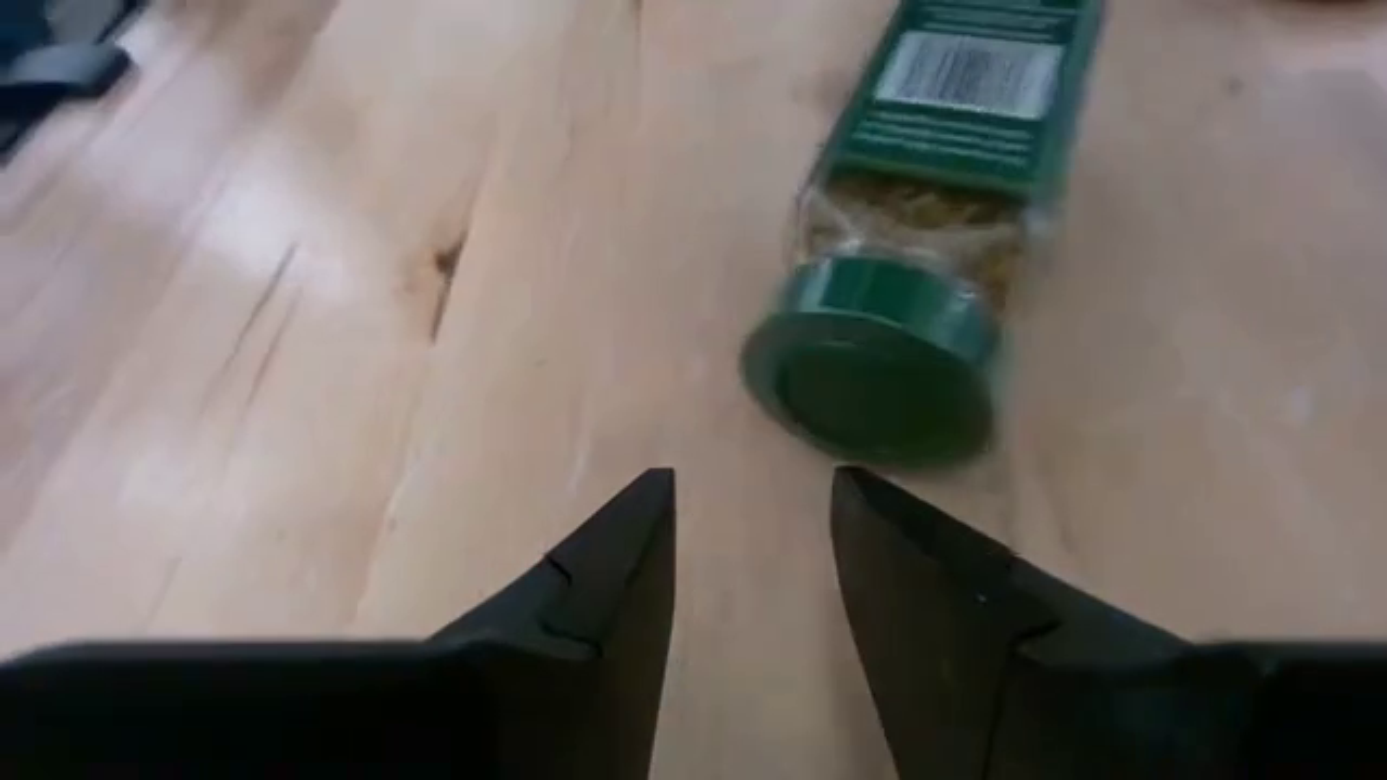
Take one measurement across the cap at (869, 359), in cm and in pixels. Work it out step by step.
Actual span ≈ 4.1 cm
Endpoints: (744, 351), (986, 368)
Apparent span = √((986 - 744)² + (368 - 351)²) = 243 px
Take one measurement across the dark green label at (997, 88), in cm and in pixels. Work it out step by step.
Actual span ≈ 3.9 cm
Endpoints: (870, 68), (1077, 102)
Apparent span = √((1077 - 870)² + (102 - 68)²) = 210 px
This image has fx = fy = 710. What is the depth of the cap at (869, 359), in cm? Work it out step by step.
Distance = focal length × actual span / apparent span = 710 × 4.1 / 243 = 12.0 cm
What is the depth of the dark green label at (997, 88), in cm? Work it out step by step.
Distance = focal length × actual span / apparent span = 710 × 3.9 / 210 = 13.2 cm
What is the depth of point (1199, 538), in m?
0.12
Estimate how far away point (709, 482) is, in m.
0.14
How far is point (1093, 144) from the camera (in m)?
0.18
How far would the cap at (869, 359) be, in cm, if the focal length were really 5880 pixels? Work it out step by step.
Distance = focal length × actual span / apparent span = 5880 × 4.1 / 243 = 99.2 cm
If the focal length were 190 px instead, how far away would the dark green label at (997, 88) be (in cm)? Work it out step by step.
Distance = focal length × actual span / apparent span = 190 × 3.9 / 210 = 3.5 cm
